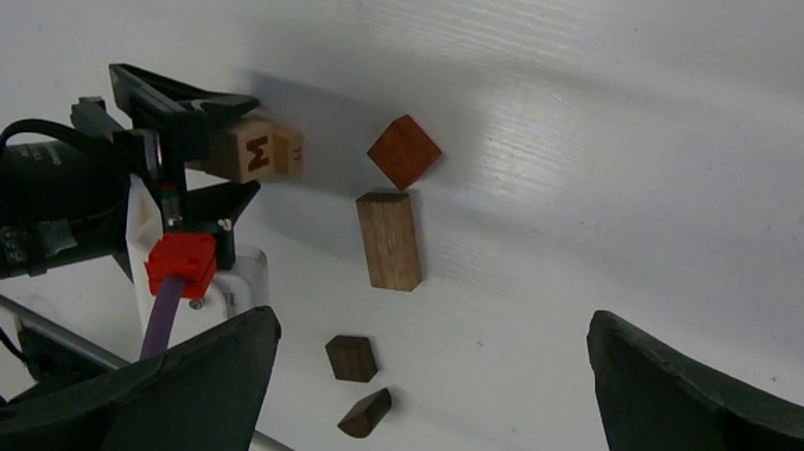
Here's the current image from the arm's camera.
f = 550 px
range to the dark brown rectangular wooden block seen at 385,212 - 13 inches.
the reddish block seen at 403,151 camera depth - 12 inches.
